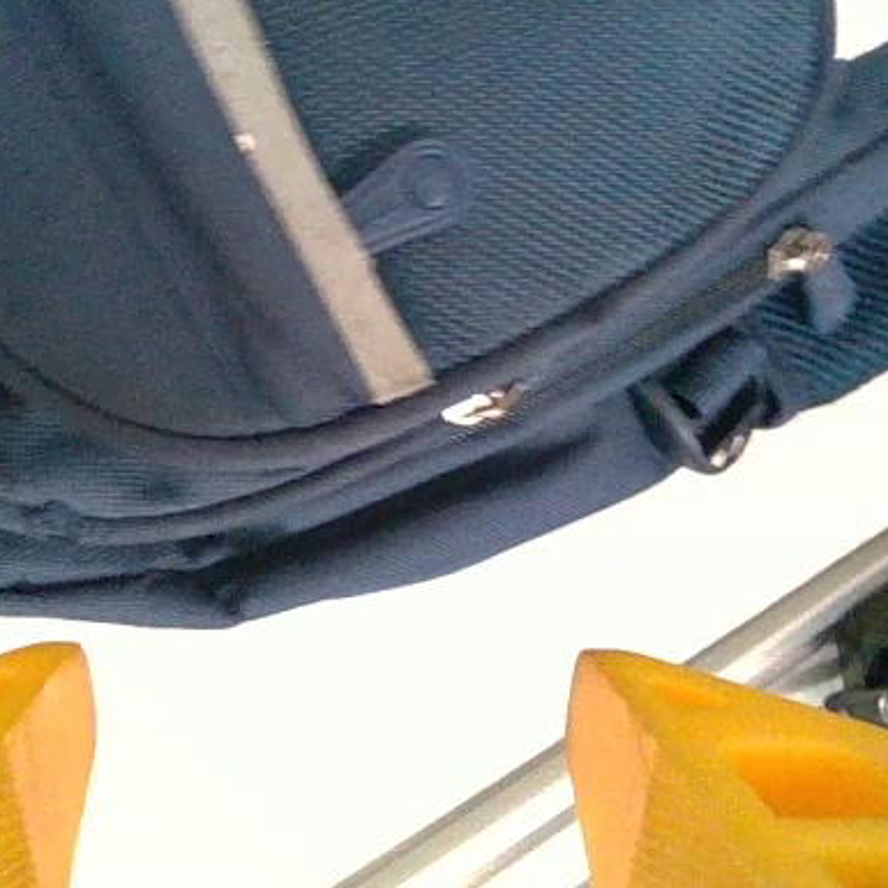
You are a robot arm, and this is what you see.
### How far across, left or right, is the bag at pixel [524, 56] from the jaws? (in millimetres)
Roughly 29 millimetres right.

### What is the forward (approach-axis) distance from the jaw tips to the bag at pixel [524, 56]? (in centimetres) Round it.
Around 8 centimetres forward.

